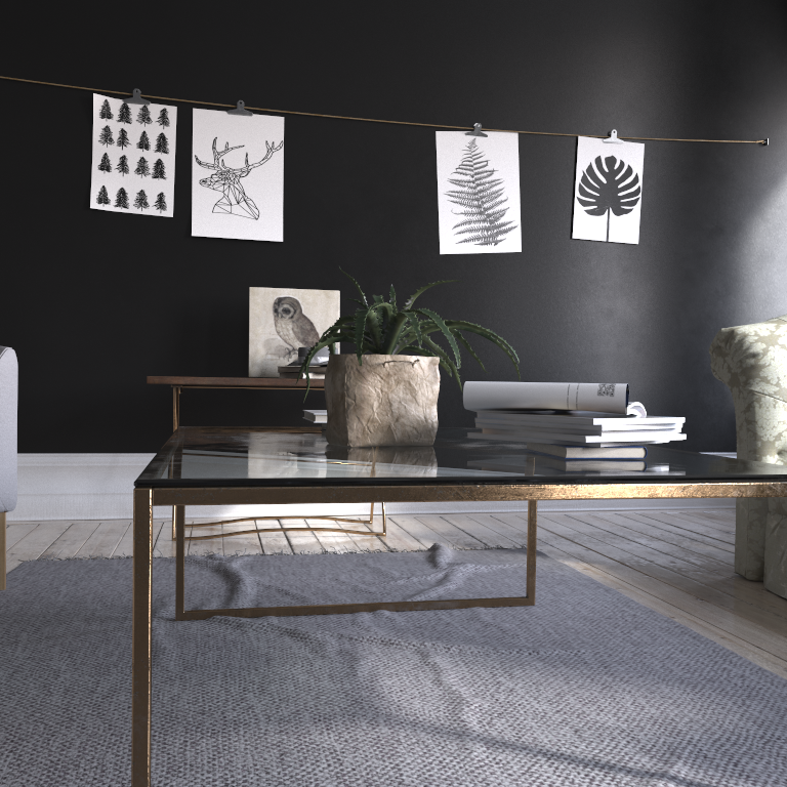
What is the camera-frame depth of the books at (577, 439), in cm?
184.2
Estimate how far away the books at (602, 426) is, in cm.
179.7
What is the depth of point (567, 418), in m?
1.782
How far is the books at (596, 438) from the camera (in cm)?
180.2
